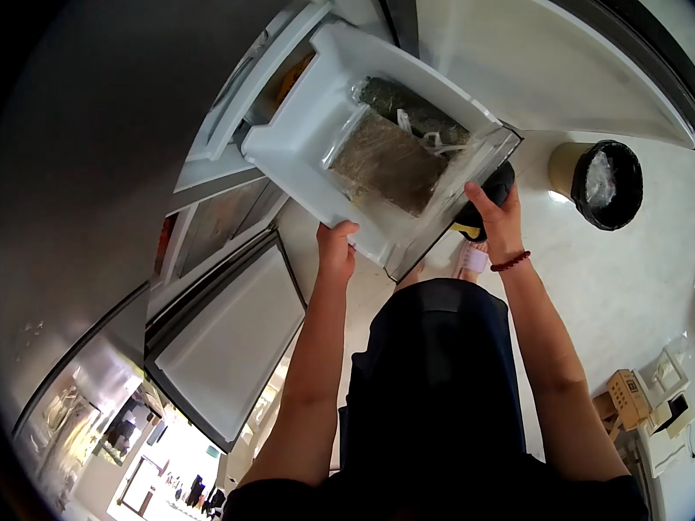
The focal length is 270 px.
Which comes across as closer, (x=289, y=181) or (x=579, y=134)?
(x=289, y=181)

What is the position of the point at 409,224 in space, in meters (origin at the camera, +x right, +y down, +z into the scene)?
(0.128, -0.075, 0.540)

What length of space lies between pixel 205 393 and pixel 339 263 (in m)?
0.537

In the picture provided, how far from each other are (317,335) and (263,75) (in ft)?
1.267

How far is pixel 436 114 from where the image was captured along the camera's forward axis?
1.495 feet

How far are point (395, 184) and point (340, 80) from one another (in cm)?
27.1

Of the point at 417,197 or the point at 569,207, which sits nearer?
the point at 417,197

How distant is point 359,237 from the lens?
0.450 meters

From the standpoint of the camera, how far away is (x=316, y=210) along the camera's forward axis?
0.452 m

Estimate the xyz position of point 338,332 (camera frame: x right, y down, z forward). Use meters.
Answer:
(-0.016, 0.111, 0.408)

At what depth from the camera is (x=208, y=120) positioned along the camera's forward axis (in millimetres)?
372

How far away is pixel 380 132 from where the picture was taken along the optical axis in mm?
471

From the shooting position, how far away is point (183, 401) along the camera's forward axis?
1.609ft

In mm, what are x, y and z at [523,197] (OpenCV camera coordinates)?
(636, -234, 806)

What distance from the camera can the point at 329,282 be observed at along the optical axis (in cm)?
41.2

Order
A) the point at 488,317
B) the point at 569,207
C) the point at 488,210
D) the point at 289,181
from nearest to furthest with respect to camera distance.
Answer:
the point at 488,210 → the point at 289,181 → the point at 488,317 → the point at 569,207

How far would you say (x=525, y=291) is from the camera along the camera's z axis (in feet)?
0.921

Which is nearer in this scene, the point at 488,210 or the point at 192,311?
the point at 488,210

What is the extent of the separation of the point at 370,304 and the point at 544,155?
95.6 centimetres

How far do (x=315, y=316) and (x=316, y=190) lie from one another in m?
0.232

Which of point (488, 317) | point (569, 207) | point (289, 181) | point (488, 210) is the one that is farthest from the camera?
point (569, 207)

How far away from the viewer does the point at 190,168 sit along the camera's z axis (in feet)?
1.124

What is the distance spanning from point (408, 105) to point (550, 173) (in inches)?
27.49
